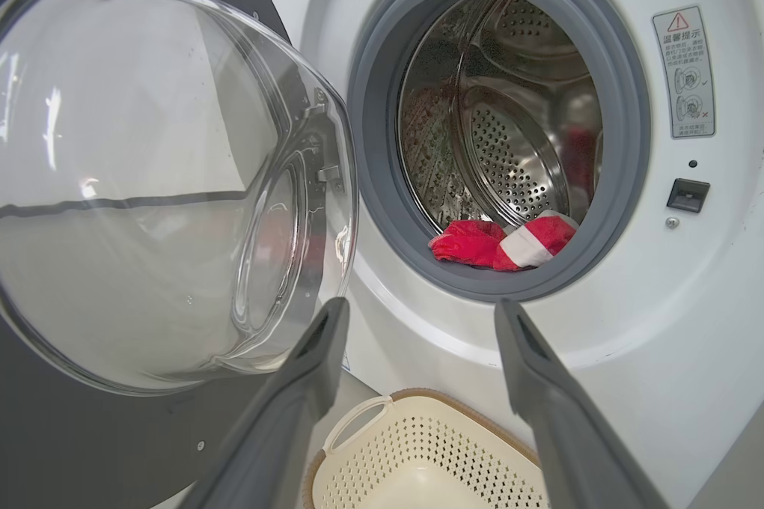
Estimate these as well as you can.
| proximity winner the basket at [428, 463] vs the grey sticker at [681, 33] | grey sticker |
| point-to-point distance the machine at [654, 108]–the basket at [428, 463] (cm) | 55.1 |
